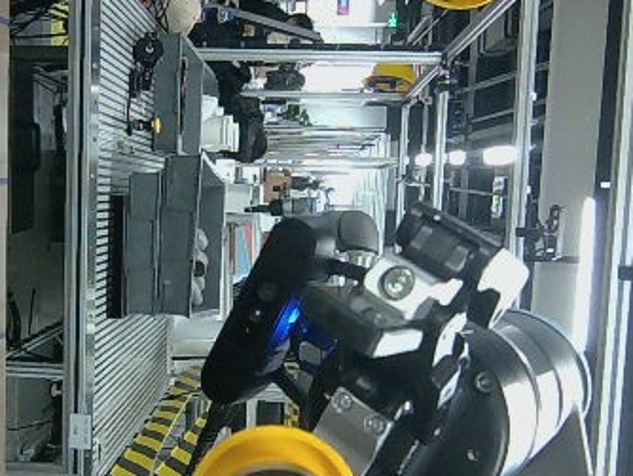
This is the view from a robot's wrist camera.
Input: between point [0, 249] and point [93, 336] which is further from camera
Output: point [93, 336]
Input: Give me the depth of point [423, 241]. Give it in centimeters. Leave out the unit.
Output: 23.7
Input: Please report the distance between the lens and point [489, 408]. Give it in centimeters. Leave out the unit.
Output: 29.8
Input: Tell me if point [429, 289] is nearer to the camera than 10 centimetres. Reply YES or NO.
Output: NO
